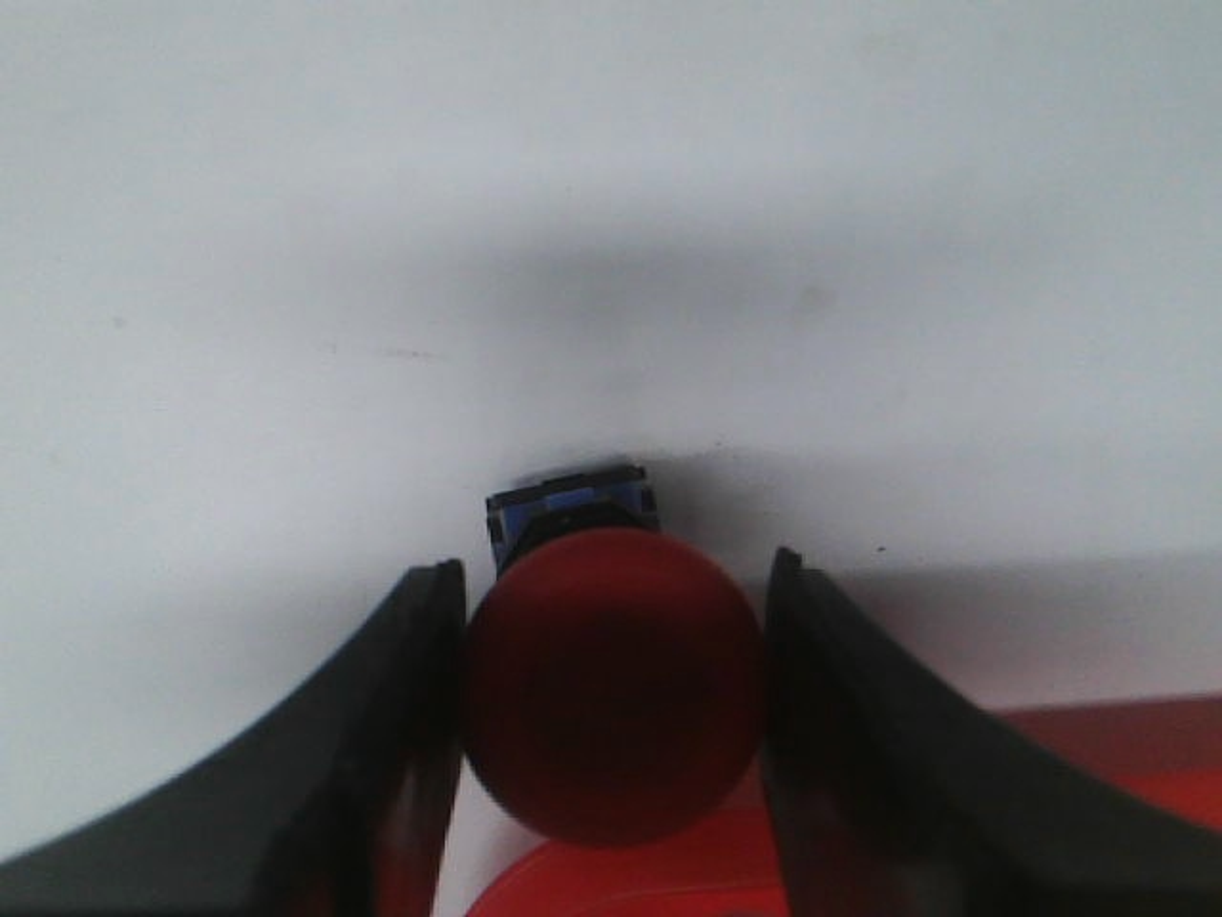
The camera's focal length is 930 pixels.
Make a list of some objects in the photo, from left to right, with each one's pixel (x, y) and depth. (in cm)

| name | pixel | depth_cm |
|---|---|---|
| red plastic object | [724, 864] | 16.4 |
| red plastic object | [1167, 753] | 18.3 |

